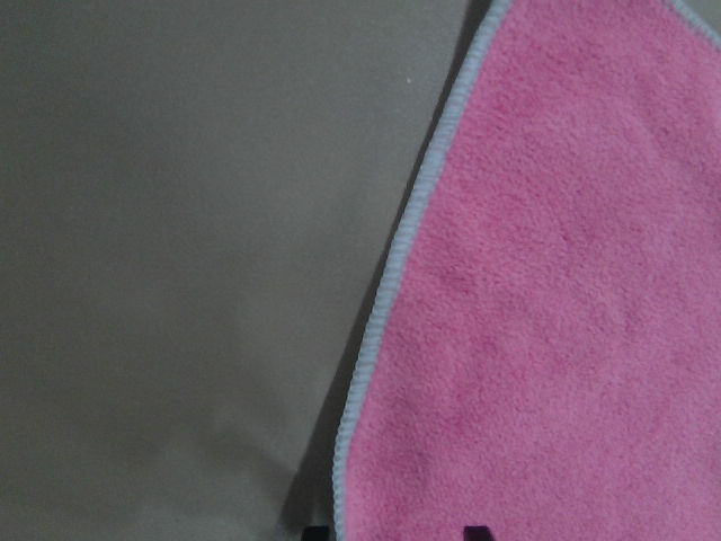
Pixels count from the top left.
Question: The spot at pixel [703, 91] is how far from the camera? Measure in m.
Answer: 0.194 m

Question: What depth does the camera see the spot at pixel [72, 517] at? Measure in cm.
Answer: 13.6 cm

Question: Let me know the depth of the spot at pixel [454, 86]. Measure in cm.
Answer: 16.2 cm

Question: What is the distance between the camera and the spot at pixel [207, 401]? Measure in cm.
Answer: 14.5 cm

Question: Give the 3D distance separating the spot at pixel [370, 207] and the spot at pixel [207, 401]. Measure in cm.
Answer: 7.2 cm

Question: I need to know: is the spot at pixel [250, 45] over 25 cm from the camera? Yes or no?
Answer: no

